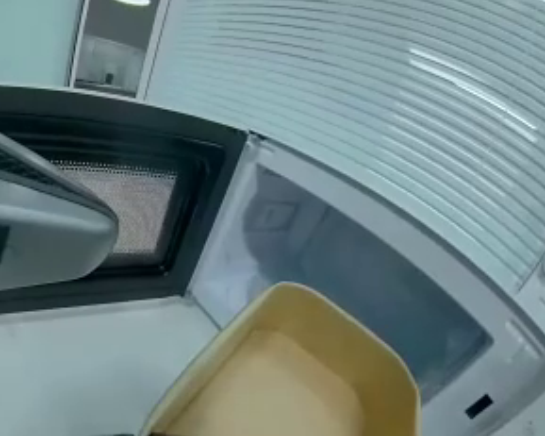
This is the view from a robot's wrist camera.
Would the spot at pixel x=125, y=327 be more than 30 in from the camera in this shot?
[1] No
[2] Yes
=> 1
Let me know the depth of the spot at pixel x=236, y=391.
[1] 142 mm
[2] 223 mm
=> 1
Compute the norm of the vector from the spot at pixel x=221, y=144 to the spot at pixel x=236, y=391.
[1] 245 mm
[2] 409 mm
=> 1
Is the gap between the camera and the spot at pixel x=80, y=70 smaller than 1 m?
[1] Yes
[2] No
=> 2
